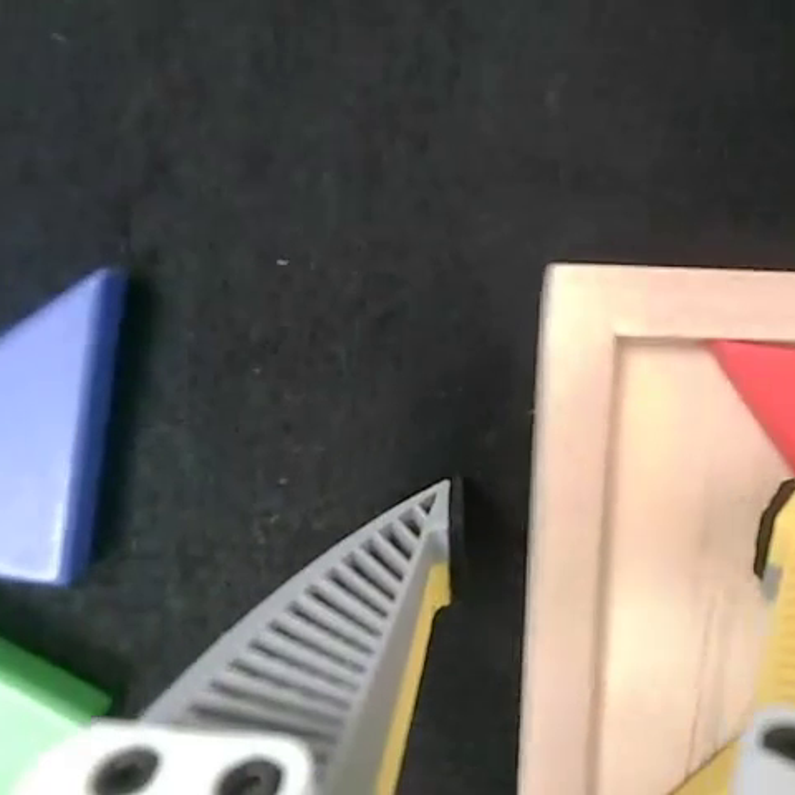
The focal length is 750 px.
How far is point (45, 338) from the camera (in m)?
0.10
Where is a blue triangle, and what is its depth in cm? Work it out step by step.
Position in the image: (52, 431)
Edges: (22, 582), (60, 295)
Span in pixels = √((60 − 22)² + (582 − 295)²) = 290 px
Physical span ≈ 4.2 cm
Distance from the camera = focal length × physical span ÷ span in pixels = 750 × 4.2 ÷ 290 = 10.9 cm
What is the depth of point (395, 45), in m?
0.11
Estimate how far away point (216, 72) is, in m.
0.10
